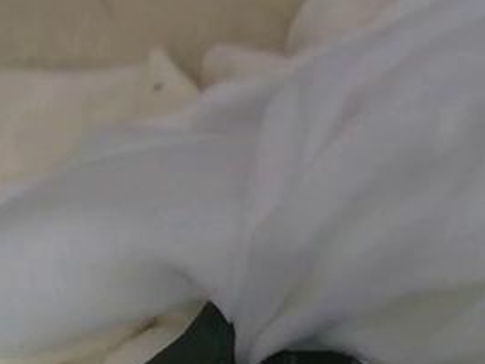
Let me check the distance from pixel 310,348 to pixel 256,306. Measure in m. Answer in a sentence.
It's about 0.020 meters.
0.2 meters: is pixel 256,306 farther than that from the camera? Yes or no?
No.
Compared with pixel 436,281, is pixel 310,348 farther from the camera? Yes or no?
No.
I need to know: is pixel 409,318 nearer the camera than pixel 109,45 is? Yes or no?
Yes.
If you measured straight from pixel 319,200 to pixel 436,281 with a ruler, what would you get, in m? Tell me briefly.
0.027 meters or so.
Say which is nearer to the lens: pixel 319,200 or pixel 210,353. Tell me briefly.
Pixel 210,353, by the look of it.
